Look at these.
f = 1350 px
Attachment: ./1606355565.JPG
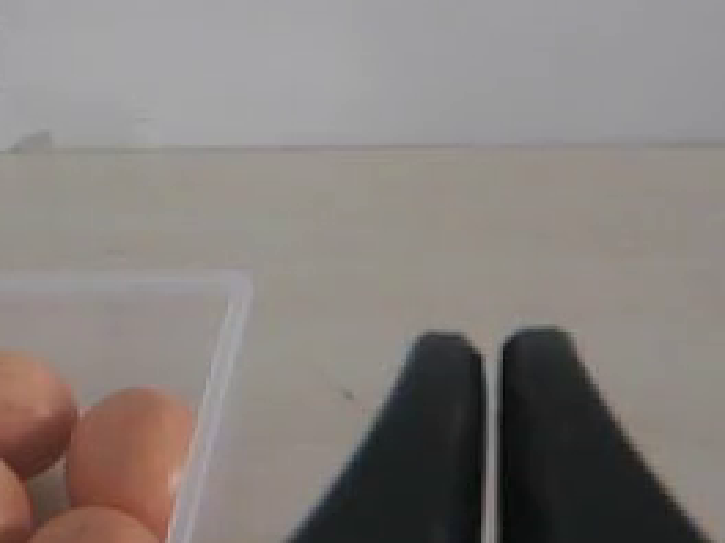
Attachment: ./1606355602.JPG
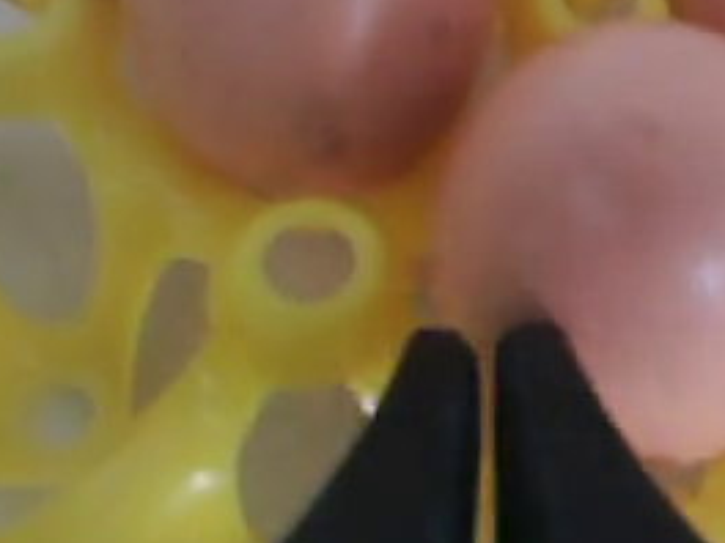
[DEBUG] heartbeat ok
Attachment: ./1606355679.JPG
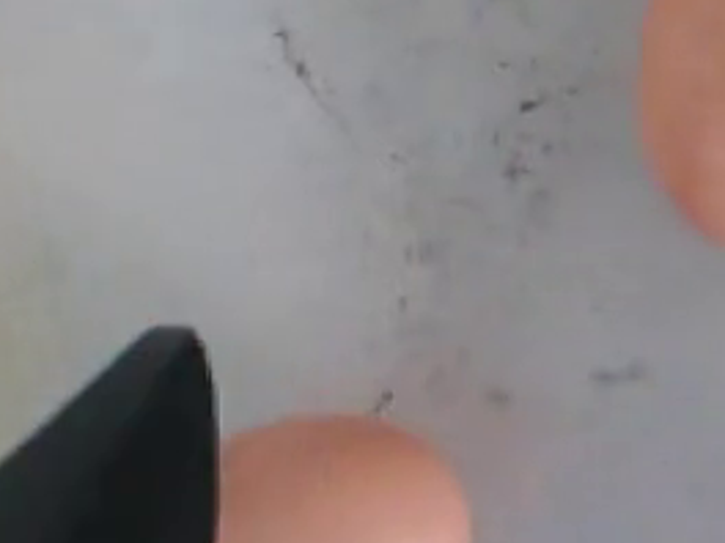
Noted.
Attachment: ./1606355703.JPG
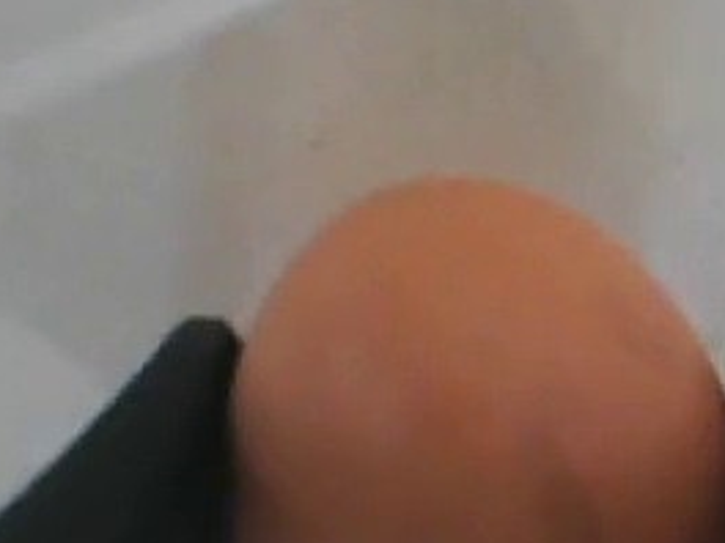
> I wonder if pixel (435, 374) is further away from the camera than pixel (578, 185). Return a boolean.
false
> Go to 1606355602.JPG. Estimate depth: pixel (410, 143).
6.0 inches
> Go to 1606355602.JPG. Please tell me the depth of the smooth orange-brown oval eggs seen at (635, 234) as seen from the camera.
4.9 inches
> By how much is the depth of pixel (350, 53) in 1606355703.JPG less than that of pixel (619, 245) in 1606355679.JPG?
3.9 inches
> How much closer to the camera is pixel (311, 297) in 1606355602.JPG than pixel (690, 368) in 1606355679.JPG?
3.0 inches
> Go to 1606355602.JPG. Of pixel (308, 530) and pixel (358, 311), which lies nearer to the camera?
pixel (308, 530)
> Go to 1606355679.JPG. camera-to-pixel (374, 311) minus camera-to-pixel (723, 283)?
1.3 inches
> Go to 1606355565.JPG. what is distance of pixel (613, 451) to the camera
3.7 inches
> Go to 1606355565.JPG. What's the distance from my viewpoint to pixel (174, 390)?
20.2 inches
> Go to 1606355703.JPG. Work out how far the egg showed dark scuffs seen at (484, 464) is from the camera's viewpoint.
4.2 inches
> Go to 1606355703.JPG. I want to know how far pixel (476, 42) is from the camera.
5.1 inches
